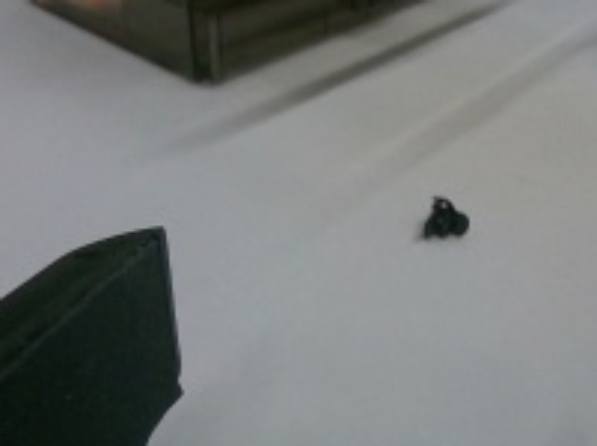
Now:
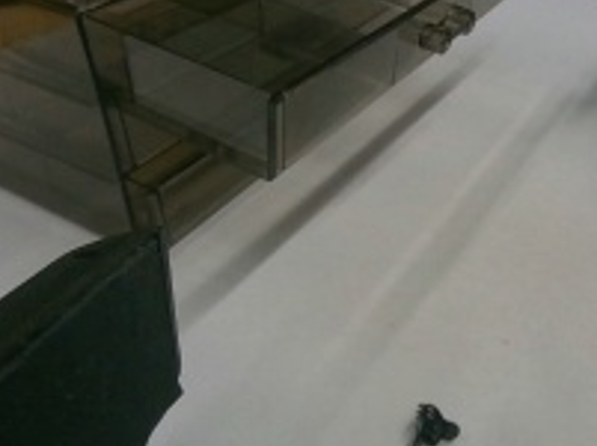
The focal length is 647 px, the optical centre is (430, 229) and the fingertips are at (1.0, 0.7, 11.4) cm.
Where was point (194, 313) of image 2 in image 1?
[237, 127]
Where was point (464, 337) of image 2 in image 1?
[485, 170]
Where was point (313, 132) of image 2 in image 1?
out of view
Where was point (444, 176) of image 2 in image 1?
[482, 66]
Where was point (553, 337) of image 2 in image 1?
[570, 182]
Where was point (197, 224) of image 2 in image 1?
[249, 70]
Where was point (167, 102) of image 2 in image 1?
out of view
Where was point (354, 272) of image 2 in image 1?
[389, 117]
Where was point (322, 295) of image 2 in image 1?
[356, 128]
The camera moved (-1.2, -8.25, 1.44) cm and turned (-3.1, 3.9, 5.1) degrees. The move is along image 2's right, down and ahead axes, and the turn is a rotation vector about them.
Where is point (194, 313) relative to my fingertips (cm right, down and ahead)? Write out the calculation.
Same point in image 1: (237, 127)
Lens distortion: small
Without the rotation = (237, 127) rotated by (3.1, -3.9, -5.1) degrees = (176, 108)
Disparity in y = 108 - 313 = -205 px
Pixels from centre = 108 - 229 = -121 px
Depth = (focal length * move down - pixels from centre * move ahead) / disparity = (647 * (-8.25) - (-121) * 1.44) / (-205) = (-5337.75 - (-174.24)) / (-205) = -5163.51 / (-205) = 25.2 cm
Right of the camera = (x - centre x) * depth / focal length = (194 - 430) * 25.2 / 647 = -9.2 cm
Down from the camera = (y - centre y) * depth / focal length = (313 - 229) * 25.2 / 647 = 3.3 cm
From the fingertips = (right, down, depth) - fingertips = (-9.2, 3.3, 25.2) - (1.0, 0.7, 11.4) = (-10.2, 2.6, 13.8) cm
Would the fingertips close on that exact spot? no
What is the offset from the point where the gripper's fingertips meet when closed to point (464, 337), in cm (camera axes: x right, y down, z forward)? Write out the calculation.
Same point in image 1: (485, 170)
Lens distortion: small
Without the rotation = (485, 170) rotated by (3.1, -3.9, -5.1) degrees = (434, 132)
Disparity in y = 132 - 337 = -205 px
Pixels from centre = 132 - 229 = -97 px
Depth = (focal length * move down - pixels from centre * move ahead) / disparity = (647 * (-8.25) - (-97) * 1.44) / (-205) = (-5337.75 - (-139.68)) / (-205) = -5198.07 / (-205) = 25.4 cm
Right of the camera = (x - centre x) * depth / focal length = (464 - 430) * 25.4 / 647 = 1.3 cm
Down from the camera = (y - centre y) * depth / focal length = (337 - 229) * 25.4 / 647 = 4.2 cm
From the fingertips = (right, down, depth) - fingertips = (1.3, 4.2, 25.4) - (1.0, 0.7, 11.4) = (0.3, 3.5, 14.0) cm
Would the fingertips close on that exact spot? no
